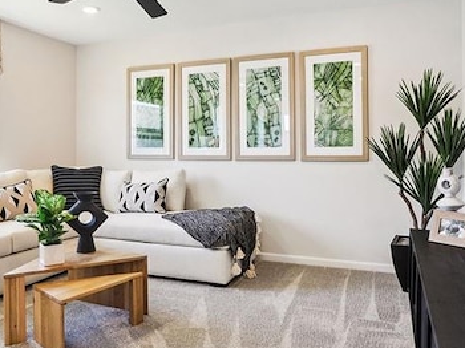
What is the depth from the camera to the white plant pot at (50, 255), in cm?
258.2
